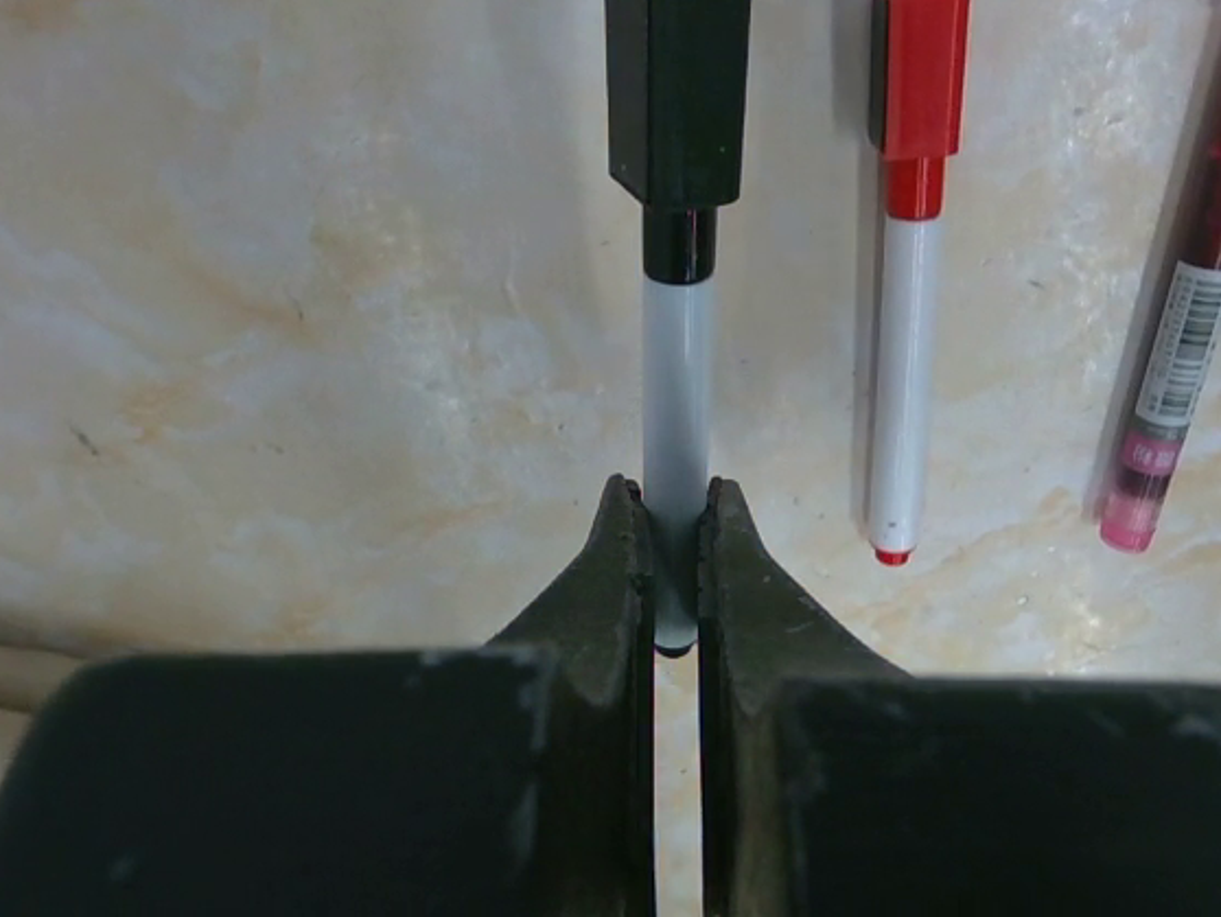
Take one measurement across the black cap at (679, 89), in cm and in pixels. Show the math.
Real size ≈ 1.6 cm
Endpoints: (609, 89), (745, 89)
Apparent size = 745 - 609 = 136 px
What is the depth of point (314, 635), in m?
0.19
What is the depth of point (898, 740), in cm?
3.2
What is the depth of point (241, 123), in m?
0.14
